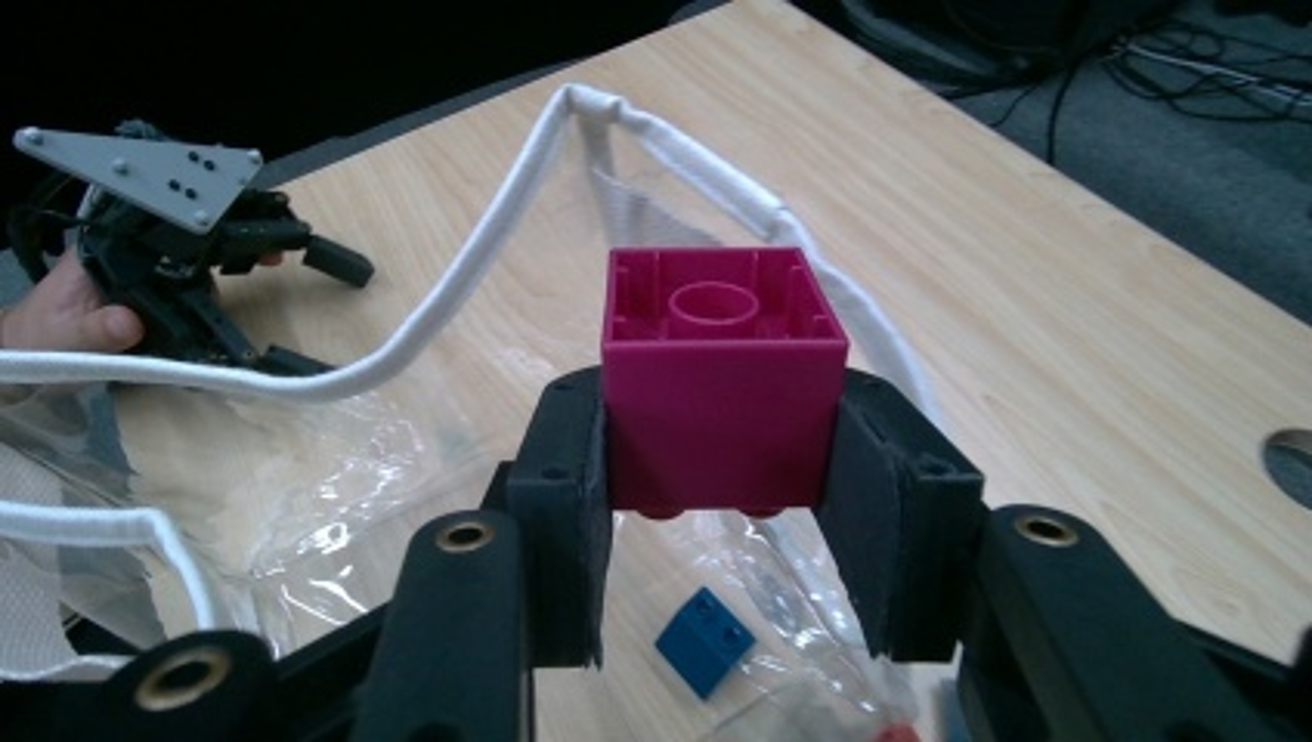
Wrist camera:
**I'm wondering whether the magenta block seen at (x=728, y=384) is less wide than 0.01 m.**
No

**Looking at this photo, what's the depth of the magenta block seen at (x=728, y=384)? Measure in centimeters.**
9.0 cm

